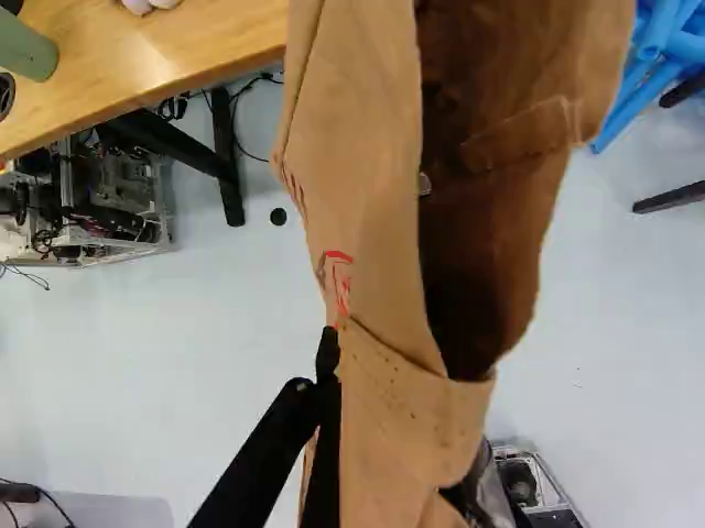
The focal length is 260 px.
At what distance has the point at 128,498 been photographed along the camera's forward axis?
121.7 centimetres

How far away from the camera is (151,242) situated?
1.025m

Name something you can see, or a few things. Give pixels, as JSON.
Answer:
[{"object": "bag", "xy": [380, 253]}]

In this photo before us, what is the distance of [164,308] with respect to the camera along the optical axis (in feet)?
3.834

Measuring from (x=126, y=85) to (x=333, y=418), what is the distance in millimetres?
534

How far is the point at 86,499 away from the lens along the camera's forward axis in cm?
126.2

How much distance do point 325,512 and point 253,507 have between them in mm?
27

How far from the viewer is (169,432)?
1172 mm

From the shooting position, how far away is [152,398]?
3.889ft

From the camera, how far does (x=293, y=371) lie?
1.069 meters

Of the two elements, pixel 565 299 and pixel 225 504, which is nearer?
pixel 225 504

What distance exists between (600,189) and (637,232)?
0.190 metres

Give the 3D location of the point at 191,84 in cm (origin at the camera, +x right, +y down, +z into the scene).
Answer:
(-24.0, -26.6, 36.1)

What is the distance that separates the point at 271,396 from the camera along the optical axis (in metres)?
1.083

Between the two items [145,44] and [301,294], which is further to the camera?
[301,294]

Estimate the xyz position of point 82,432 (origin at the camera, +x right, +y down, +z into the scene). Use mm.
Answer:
(-1401, 790, 1263)

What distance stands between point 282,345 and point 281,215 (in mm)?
537

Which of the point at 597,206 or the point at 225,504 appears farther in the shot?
the point at 597,206
